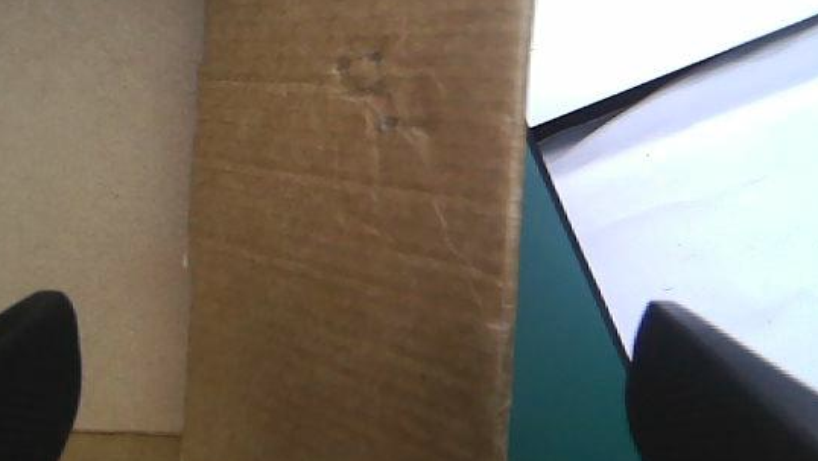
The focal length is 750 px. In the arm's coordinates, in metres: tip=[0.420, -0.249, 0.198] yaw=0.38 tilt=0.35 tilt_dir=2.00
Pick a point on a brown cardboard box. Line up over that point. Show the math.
Brown cardboard box: pixel (34, 15)
Going straight down, the gripper lands at: (356, 296)
Offset right in the picture ~ -0.106 m
Offset up in the picture ~ 0.071 m
Picture right, in the arm's axes = (cos(yaw), sin(yaw)) = (cos(0.38), sin(0.38)) = (0.929, 0.371)
Picture up, in the arm's axes = (-sin(yaw), cos(yaw)) = (-0.371, 0.929)
Move = offset right * picture right + offset up * picture up = -0.106 * (0.929, 0.371) + 0.071 * (-0.371, 0.929) = (-0.125, 0.027) m
Target = tip + move = (0.420, -0.249) + (-0.125, 0.027) = (0.295, -0.222) m
Distance to move = sqrt((-0.125)**2 + 0.027**2) = 0.128 m
Already lined up (within 0.02 m)? 0.128 >= 0.02, so no
